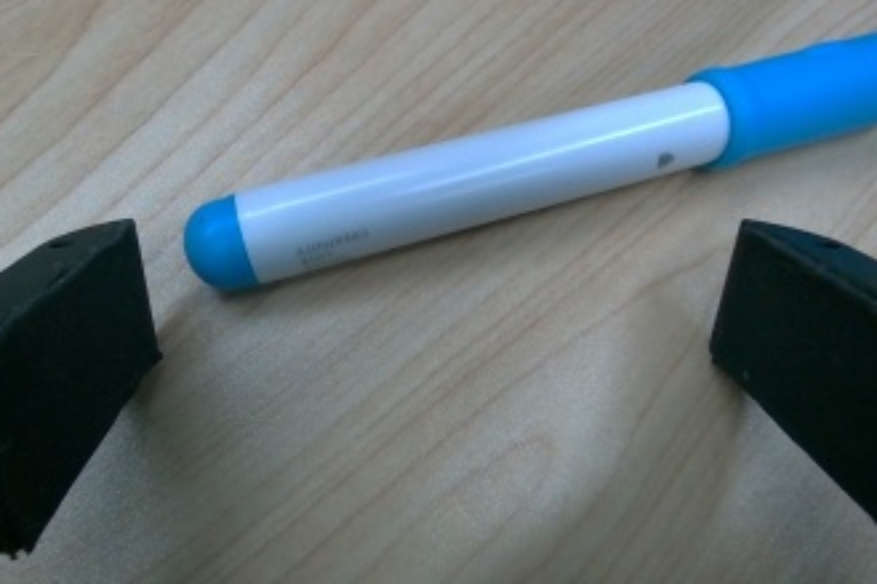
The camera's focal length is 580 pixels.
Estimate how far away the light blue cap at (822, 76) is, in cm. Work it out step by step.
True size ≈ 1.6 cm
Edge pixels: (816, 45), (835, 133)
Size in the image = sqrt((835 - 816)^2 + (133 - 45)^2) = 90 px
Distance from the camera = focal length * true size / size in the image = 580 * 1.6 / 90 = 10.3 cm
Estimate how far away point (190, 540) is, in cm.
8.5
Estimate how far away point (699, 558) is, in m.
0.085
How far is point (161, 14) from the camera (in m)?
0.121
